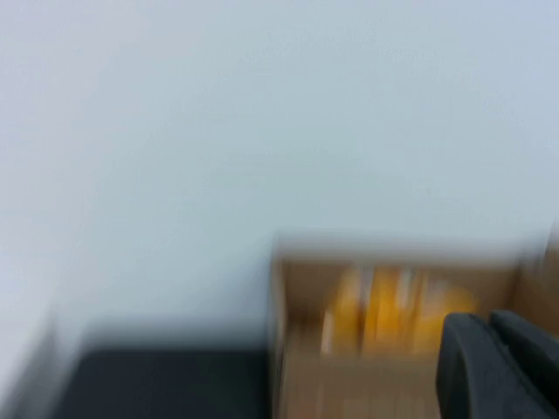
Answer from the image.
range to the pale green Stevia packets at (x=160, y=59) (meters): Not found
